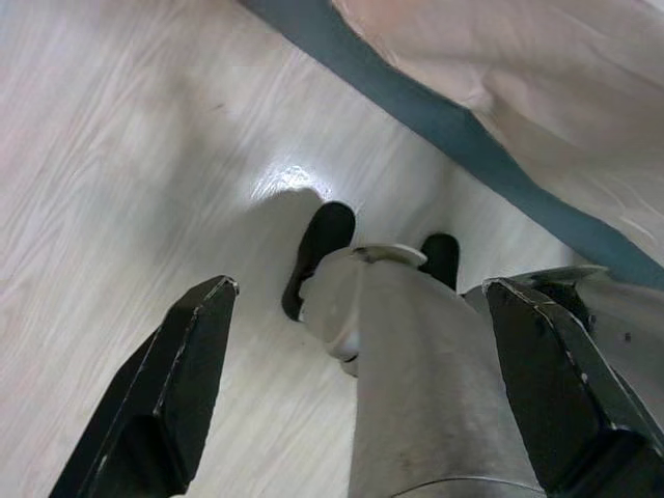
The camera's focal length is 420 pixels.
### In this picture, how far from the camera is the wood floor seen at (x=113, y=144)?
23.2 inches

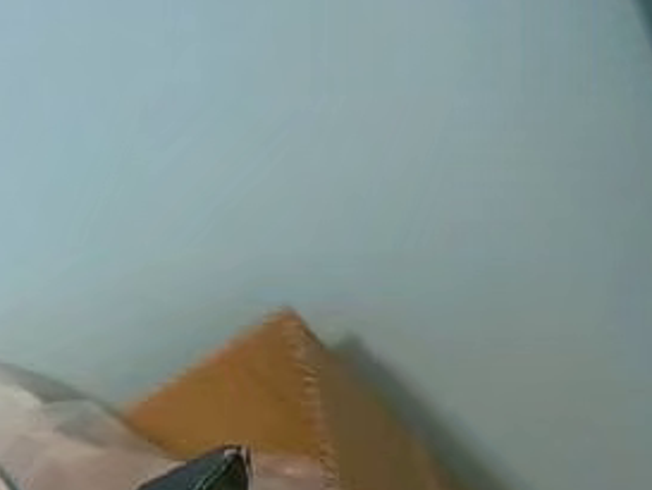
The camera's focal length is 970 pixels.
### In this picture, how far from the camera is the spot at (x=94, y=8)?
15.6 inches

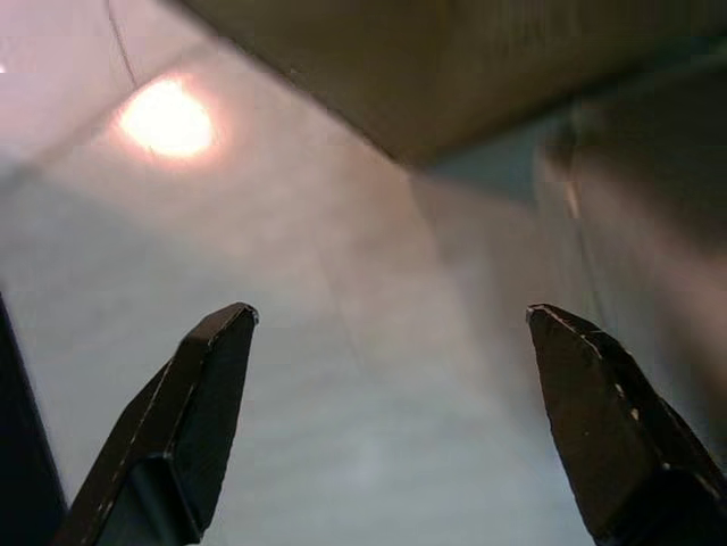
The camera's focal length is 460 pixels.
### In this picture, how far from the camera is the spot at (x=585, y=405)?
3.3 inches

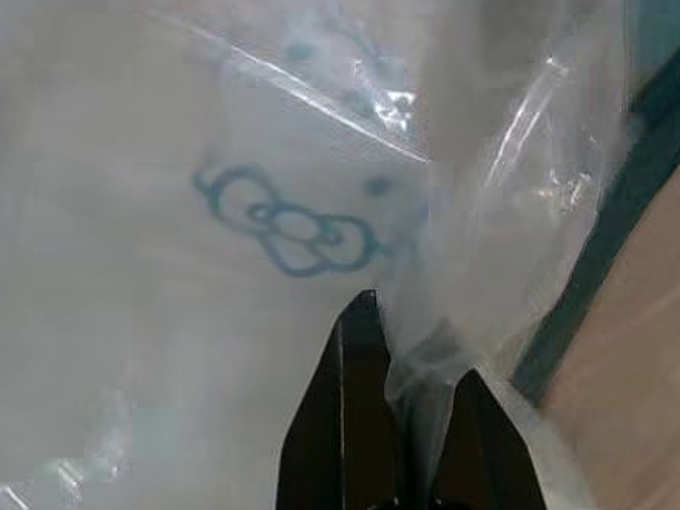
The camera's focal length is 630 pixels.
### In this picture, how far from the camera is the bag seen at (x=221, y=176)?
6.7 inches

